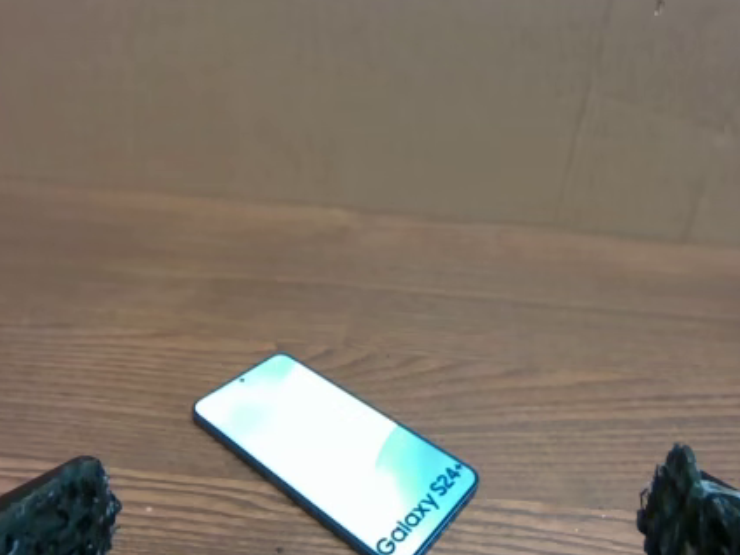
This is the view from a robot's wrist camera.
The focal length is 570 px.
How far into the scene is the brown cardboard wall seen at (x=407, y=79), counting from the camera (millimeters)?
564 millimeters

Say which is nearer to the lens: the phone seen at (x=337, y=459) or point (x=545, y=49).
The phone seen at (x=337, y=459)

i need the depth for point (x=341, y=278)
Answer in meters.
0.494 meters

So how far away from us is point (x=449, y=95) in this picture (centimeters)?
56.7 centimeters

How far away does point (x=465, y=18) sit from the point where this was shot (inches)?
21.0 inches

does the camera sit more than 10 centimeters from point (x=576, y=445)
Yep

